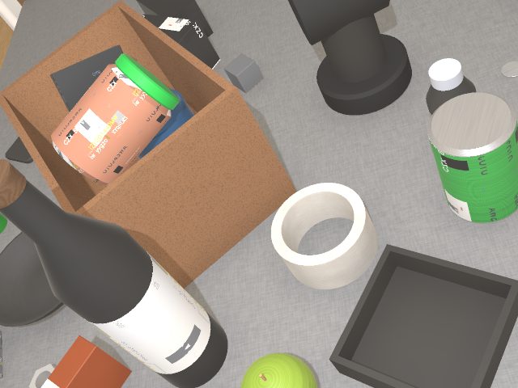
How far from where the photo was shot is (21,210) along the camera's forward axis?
429 millimetres

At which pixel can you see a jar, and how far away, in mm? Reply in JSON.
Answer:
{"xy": [114, 120], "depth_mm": 641}

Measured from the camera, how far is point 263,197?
0.686 metres

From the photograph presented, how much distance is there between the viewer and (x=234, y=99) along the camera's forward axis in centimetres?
59.5

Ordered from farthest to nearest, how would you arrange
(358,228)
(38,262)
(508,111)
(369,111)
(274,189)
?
(38,262), (369,111), (274,189), (358,228), (508,111)

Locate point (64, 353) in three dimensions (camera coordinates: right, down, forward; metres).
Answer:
(-0.222, 0.182, 0.704)

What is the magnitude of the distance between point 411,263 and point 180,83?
395 millimetres

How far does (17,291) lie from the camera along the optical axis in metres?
0.788

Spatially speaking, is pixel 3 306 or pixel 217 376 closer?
pixel 217 376

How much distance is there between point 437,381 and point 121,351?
1.107 ft

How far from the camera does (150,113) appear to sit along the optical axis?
65.0 cm

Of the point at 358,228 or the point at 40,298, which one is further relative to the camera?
the point at 40,298

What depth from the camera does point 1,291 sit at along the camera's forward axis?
783 millimetres

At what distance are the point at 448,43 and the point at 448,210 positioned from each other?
0.823 ft

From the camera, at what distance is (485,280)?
53.0 centimetres

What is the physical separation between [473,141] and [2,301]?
0.590 m

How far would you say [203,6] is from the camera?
1.043 metres

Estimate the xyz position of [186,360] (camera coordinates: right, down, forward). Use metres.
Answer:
(-0.067, 0.155, 0.574)
